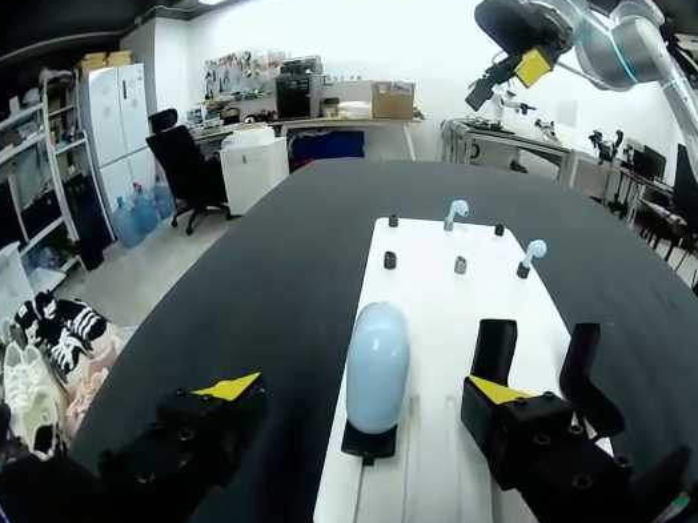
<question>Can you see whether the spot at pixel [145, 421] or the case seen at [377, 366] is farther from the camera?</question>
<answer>the spot at pixel [145, 421]</answer>
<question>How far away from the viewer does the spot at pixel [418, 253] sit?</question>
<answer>approx. 25.3 centimeters</answer>
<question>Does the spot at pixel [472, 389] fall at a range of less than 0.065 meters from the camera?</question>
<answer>nope</answer>
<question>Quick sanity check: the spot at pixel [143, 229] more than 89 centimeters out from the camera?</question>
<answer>yep</answer>
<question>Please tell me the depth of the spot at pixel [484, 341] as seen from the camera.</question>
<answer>approx. 12.2 centimeters</answer>
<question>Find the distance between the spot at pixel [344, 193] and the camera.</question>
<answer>approx. 42.6 centimeters</answer>
